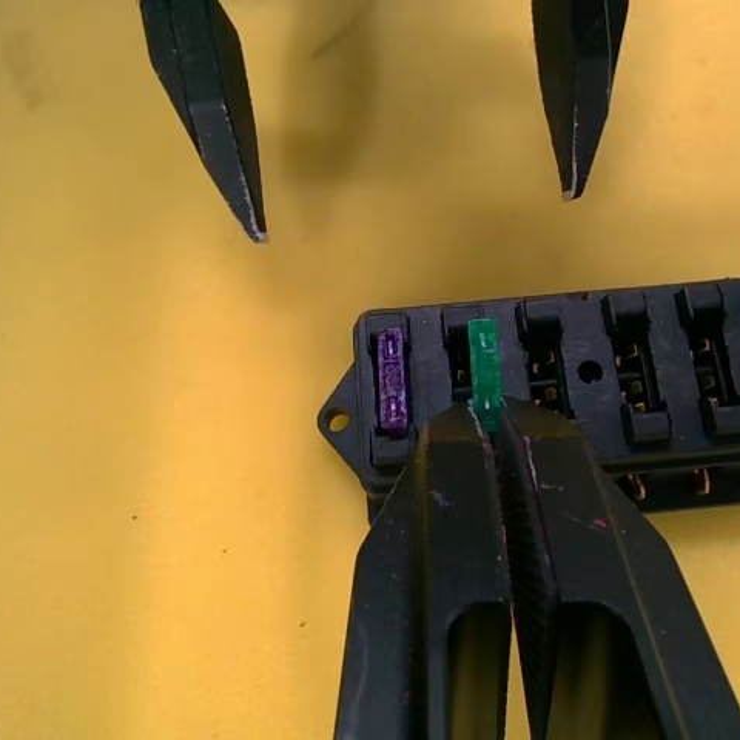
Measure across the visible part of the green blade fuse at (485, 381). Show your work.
Actual size ≈ 2.1 cm
Edges: (482, 319), (489, 433)
Size in the image = sqrt((489 - 482)^2 + (433 - 319)^2) = 114 px
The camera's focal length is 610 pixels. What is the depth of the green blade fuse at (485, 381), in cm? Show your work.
Distance from the camera = focal length * actual size / size in the image = 610 * 2.1 / 114 = 11.2 cm
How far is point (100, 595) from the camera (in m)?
0.131
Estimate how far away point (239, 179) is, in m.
0.134
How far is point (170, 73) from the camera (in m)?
0.127
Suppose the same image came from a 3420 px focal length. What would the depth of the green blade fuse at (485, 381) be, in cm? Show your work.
Distance from the camera = focal length * actual size / size in the image = 3420 * 2.1 / 114 = 63.0 cm
